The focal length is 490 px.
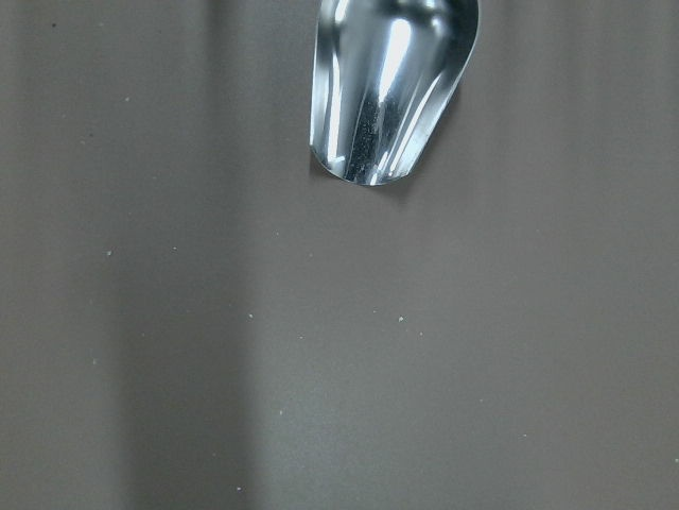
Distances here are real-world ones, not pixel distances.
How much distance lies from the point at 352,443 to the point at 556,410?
14.6 cm

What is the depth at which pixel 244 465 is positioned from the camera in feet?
1.106

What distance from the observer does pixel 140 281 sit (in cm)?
33.1

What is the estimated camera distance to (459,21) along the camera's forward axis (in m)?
0.300

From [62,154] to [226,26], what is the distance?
139mm

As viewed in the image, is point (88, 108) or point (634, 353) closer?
point (88, 108)

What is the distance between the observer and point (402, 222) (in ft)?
1.110

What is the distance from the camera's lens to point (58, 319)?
329mm

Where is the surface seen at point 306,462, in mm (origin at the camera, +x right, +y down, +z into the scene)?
(-24, 144, 339)

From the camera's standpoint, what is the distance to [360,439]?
1.117ft

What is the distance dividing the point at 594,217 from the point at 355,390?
20.6cm

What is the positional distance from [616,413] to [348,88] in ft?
0.961

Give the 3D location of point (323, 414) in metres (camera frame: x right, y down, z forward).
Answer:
(-0.012, 0.111, 0.339)

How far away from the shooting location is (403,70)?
0.310 meters

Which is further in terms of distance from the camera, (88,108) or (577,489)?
(577,489)

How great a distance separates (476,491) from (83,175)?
1.137 ft

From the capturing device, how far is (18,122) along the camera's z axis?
1.064 feet

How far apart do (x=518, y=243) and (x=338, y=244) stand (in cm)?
12.5

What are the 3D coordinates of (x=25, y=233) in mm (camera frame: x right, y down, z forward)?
(-210, -13, 326)

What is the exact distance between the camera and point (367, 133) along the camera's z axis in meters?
0.317
